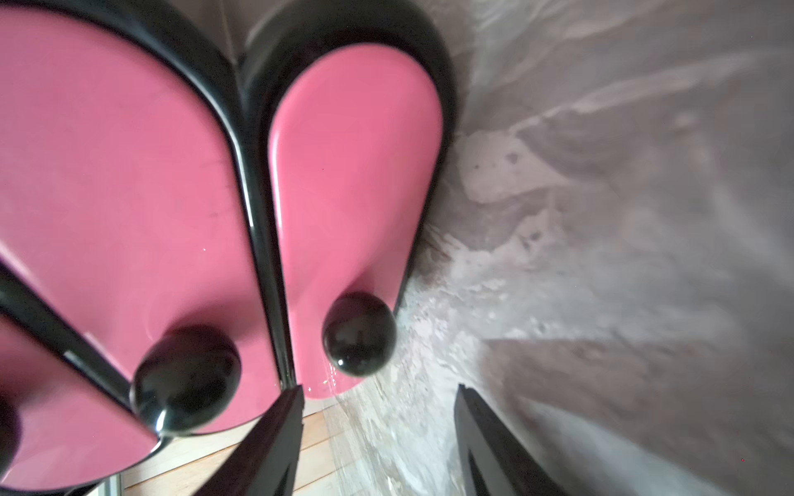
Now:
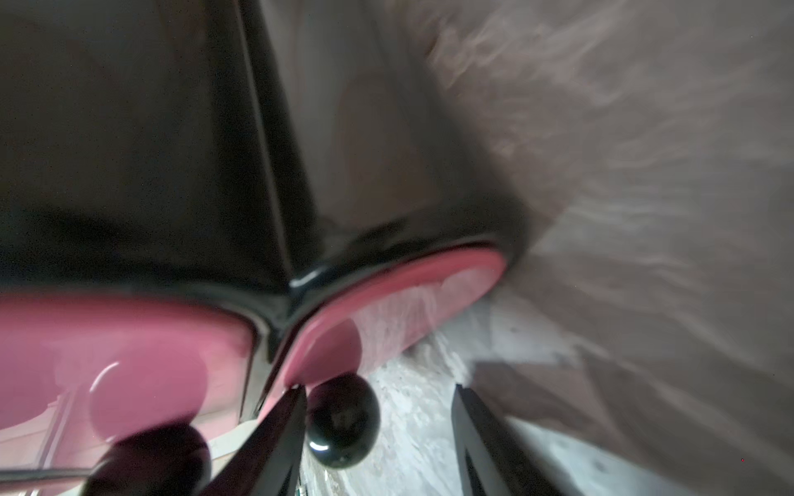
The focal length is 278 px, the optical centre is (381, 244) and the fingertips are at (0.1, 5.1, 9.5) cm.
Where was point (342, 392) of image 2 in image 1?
[350, 304]
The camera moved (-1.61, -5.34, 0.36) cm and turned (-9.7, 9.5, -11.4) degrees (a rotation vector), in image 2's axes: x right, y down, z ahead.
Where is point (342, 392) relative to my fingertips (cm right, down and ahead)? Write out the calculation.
Same point in image 1: (350, 304)
Lens distortion: small
Without the rotation = (350, 304) rotated by (9.7, -9.5, 11.4) degrees = (296, 245)
Shift in y = 245 - 392 = -147 px
Pixels from centre = 245 - 244 = 1 px
Depth = (focal length * move down - pixels from centre * move ahead) / shift = (278 * (-5.34) - 1 * 0.36) / (-147) = (-1484.52 - 0.36) / (-147) = -1484.88 / (-147) = 10.1 cm
Right of the camera ≈ -1.4 cm
Down from the camera ≈ 5.0 cm
Offset = (right, down, depth) - fingertips = (-1.4, 5.0, 10.1) - (0.1, 5.1, 9.5) = (-1.5, -0.1, 0.6) cm
If I closed now, would that point be between the fingertips? maybe
